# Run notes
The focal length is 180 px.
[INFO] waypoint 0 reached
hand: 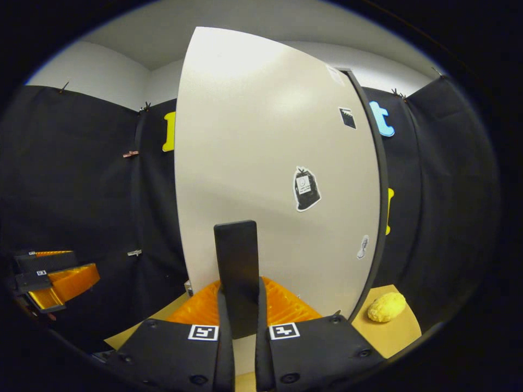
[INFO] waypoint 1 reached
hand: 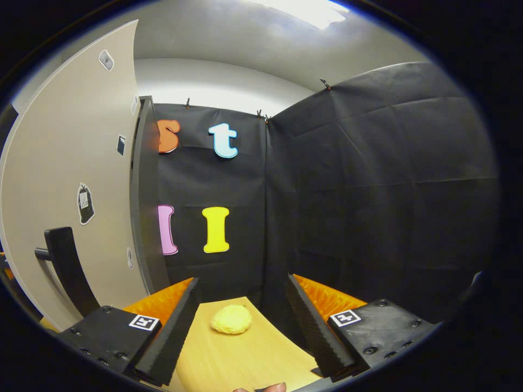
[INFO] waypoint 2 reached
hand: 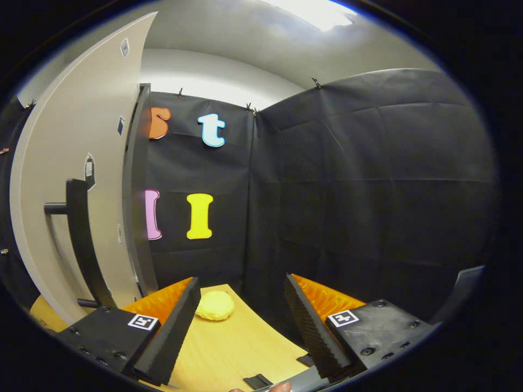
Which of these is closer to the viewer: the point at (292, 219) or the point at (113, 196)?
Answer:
point at (113, 196)
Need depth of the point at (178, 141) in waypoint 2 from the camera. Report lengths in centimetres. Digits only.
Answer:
80.2
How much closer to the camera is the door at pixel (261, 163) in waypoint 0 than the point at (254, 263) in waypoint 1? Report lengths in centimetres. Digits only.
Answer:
82.2
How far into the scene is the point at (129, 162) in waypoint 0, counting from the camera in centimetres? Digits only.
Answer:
76.0
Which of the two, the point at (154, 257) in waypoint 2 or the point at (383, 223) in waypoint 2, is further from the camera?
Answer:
point at (154, 257) in waypoint 2
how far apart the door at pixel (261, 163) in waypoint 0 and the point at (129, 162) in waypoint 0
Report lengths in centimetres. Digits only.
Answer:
97.2
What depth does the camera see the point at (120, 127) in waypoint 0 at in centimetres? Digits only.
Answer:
73.7
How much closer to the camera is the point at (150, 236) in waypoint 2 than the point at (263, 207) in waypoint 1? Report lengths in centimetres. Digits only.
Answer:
32.0
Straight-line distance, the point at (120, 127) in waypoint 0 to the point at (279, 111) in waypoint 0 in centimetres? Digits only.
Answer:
112.3
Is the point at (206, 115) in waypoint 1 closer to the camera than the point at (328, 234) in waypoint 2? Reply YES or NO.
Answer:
NO
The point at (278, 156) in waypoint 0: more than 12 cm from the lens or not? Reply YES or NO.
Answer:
YES
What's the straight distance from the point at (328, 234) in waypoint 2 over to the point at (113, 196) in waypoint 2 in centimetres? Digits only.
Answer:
70.2
